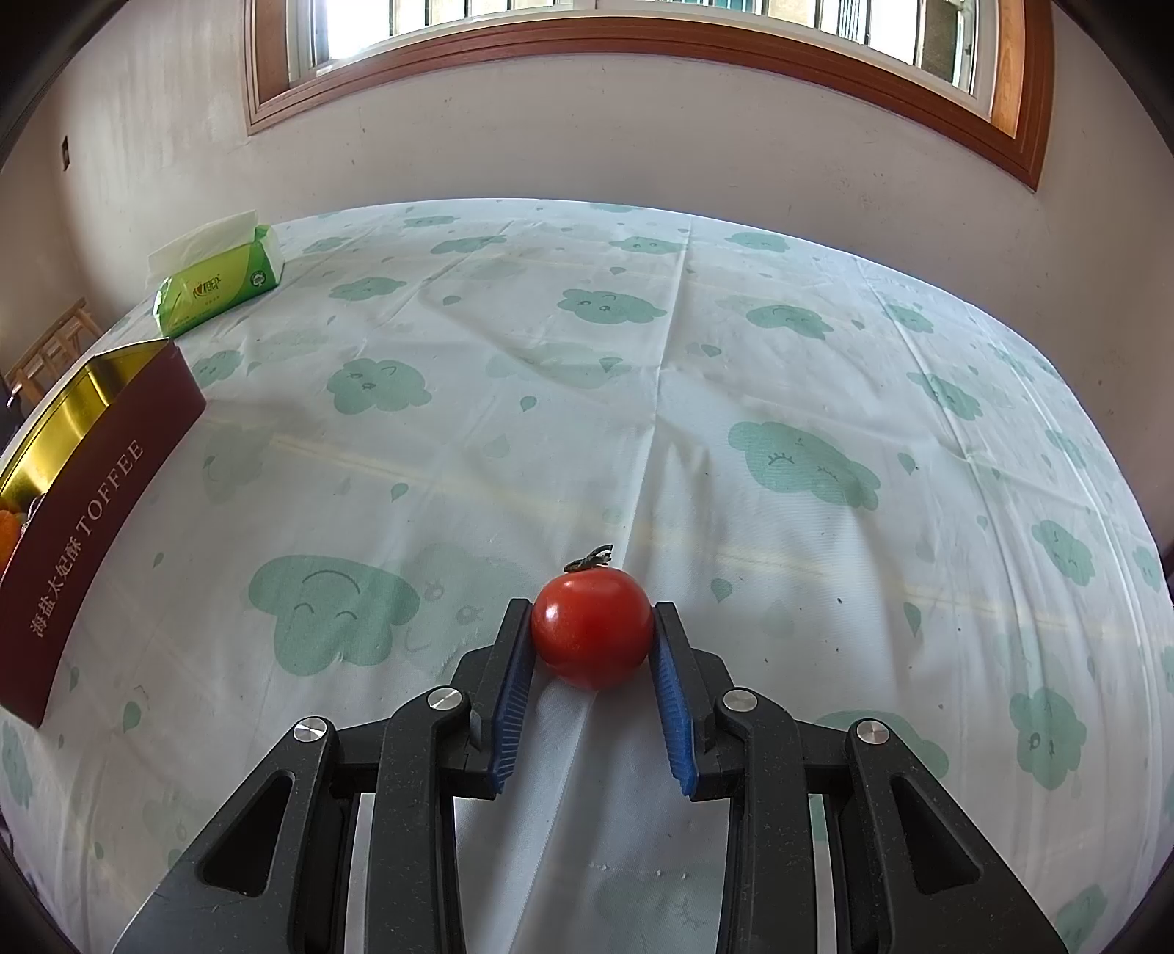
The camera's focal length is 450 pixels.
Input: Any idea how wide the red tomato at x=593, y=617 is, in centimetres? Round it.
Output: 3 cm wide.
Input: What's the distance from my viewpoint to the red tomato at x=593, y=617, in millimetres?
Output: Roughly 102 mm.
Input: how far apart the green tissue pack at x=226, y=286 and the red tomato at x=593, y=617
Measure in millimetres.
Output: Roughly 431 mm in a straight line.
